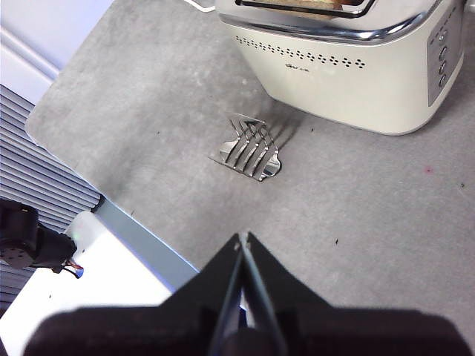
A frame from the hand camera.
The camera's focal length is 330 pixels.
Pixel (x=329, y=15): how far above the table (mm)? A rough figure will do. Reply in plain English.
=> Measured up from the table, pixel (x=329, y=15) is at 181 mm.
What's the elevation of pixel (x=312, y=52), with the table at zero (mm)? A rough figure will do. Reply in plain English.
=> Pixel (x=312, y=52) is 152 mm above the table.
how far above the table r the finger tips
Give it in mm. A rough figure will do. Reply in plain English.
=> To bring its tips level with the table, the hand must descend 289 mm.
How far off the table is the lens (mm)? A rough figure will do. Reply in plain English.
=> The camera is 400 mm above the table.
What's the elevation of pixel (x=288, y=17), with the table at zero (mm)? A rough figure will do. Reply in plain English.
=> Pixel (x=288, y=17) is 180 mm above the table.
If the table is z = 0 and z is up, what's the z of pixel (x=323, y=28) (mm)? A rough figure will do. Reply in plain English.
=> Pixel (x=323, y=28) is 179 mm above the table.
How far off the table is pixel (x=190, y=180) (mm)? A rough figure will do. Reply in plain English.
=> Relative to the table, the height of pixel (x=190, y=180) is 0 mm.
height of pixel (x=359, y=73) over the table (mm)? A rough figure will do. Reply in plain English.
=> Measured up from the table, pixel (x=359, y=73) is at 131 mm.
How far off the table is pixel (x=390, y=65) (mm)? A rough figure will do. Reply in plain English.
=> Relative to the table, the height of pixel (x=390, y=65) is 140 mm.
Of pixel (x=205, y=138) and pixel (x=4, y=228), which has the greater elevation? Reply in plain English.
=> Of pixel (x=205, y=138) and pixel (x=4, y=228), pixel (x=4, y=228) is higher.
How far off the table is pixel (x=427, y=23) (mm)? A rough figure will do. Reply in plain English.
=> Measured up from the table, pixel (x=427, y=23) is at 165 mm.
